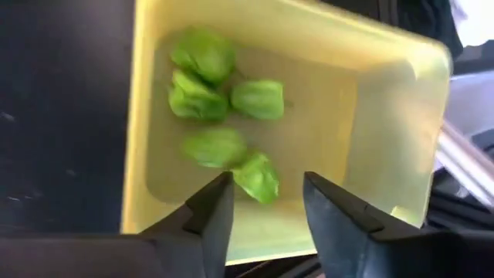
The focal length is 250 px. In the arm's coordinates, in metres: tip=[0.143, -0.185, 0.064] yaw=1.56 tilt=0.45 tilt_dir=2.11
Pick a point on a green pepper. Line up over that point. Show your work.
Green pepper: at (255, 174)
Going straight down, the gripper lands at: (238, 165)
Error right in the image ≈ 0.009 m
Error up in the image ≈ -0.006 m
Image right, in the arm's axes = (cos(yaw), sin(yaw)) = (cos(1.56), sin(1.56)) = (0.011, 1.000)
Image up, in the arm's axes = (-sin(yaw), cos(yaw)) = (-1.000, 0.011)
Move = error right × image right + error up × image up = 0.009 × (0.011, 1.000) + (-0.006) × (-1.000, 0.011) = (0.006, 0.009) m
New position = tip + move = (0.143, -0.185) + (0.006, 0.009) = (0.149, -0.176) m
Distance to move = √(0.006² + 0.009²) = 0.011 m
Lined up already (within 0.02 m)? 0.011 < 0.02, so yes
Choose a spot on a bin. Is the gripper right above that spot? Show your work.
Bin: at (363, 72)
Going straight down, the gripper lands at: (238, 165)
Error right in the image ≈ 0.110 m
Error up in the image ≈ 0.062 m
Image right, in the arm's axes = (cos(yaw), sin(yaw)) = (cos(1.56), sin(1.56)) = (0.011, 1.000)
Image up, in the arm's axes = (-sin(yaw), cos(yaw)) = (-1.000, 0.011)
Move = error right × image right + error up × image up = 0.110 × (0.011, 1.000) + 0.062 × (-1.000, 0.011) = (-0.061, 0.111) m
New position = tip + move = (0.143, -0.185) + (-0.061, 0.111) = (0.082, -0.074) m
Distance to move = √((-0.061)² + 0.111²) = 0.127 m
Lined up (within 0.02 m)? 0.127 ≥ 0.02, so no
